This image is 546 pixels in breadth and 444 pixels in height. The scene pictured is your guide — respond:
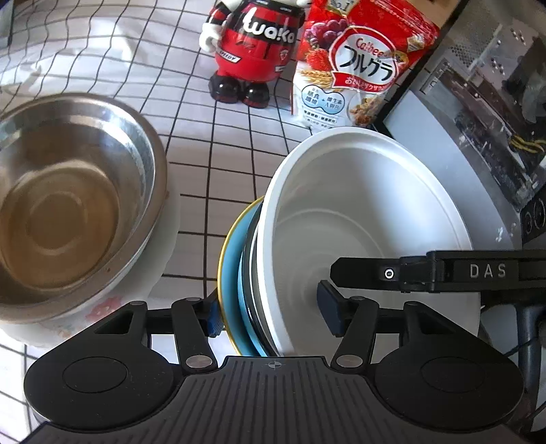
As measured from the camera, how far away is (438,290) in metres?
0.09

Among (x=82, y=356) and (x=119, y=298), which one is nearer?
(x=82, y=356)

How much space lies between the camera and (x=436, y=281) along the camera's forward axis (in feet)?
0.31

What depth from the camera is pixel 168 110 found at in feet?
0.89

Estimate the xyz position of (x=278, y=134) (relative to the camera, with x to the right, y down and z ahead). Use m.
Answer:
(0.005, -0.118, 0.320)

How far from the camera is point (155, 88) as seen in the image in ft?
0.94

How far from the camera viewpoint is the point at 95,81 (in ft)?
0.82

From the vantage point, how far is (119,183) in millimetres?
163

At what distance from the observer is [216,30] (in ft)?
0.75

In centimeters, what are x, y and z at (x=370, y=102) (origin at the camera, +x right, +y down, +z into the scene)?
(13.9, -17.6, 32.1)

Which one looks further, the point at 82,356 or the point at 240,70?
the point at 240,70

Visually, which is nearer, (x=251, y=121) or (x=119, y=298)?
(x=119, y=298)

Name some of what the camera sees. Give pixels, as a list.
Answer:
- blue plate (235,266)

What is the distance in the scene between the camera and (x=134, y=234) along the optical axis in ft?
0.37

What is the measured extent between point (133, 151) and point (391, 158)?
0.546ft

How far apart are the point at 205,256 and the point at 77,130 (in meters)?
0.15

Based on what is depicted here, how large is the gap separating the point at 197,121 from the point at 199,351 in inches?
10.88

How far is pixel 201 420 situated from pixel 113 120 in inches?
7.49
